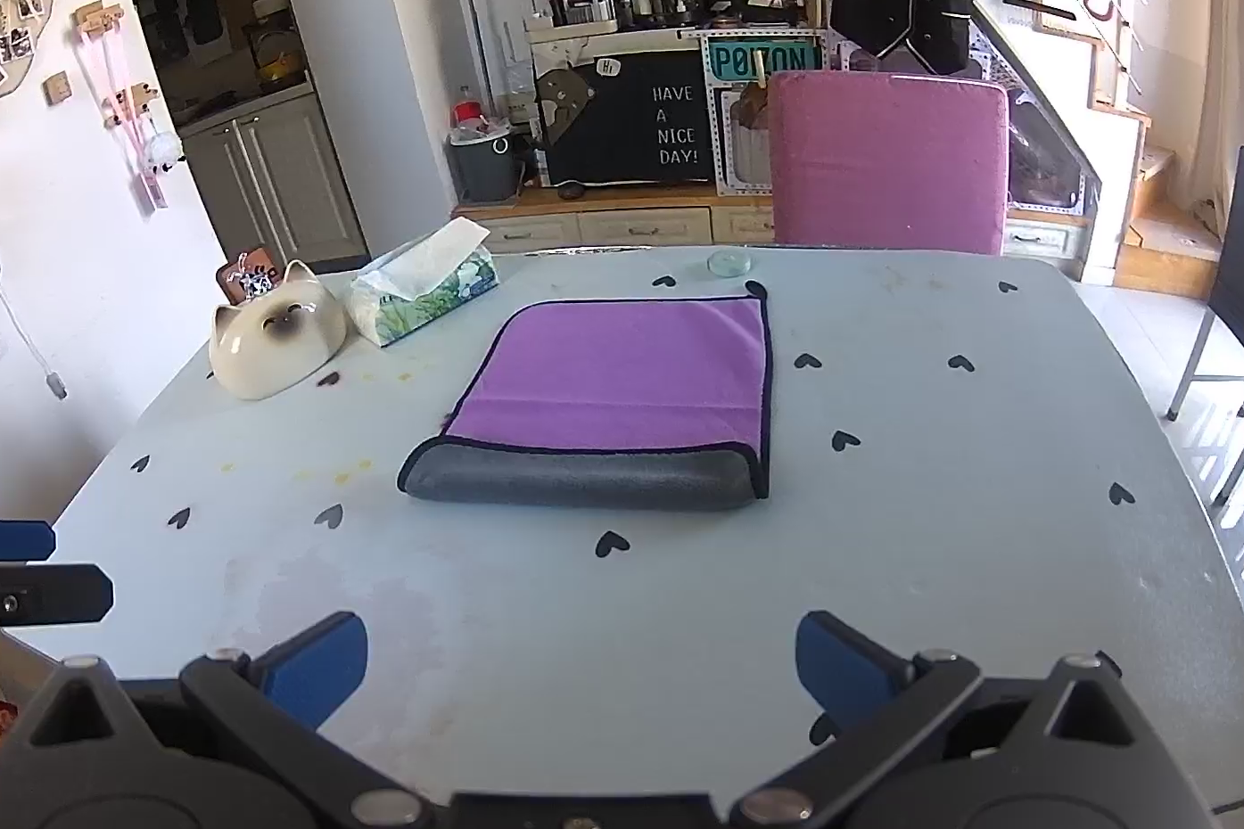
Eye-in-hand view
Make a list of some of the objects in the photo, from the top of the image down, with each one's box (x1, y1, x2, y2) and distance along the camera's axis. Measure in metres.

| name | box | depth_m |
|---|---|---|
| teal license plate | [709, 39, 821, 81] | 1.826 |
| black letter board | [548, 50, 713, 185] | 2.109 |
| pink chair | [769, 71, 1009, 255] | 1.723 |
| gray trash bin | [448, 126, 523, 204] | 2.364 |
| tissue pack | [346, 218, 498, 347] | 0.758 |
| white cat-shaped container | [210, 260, 347, 400] | 0.696 |
| purple towel | [400, 296, 770, 508] | 0.609 |

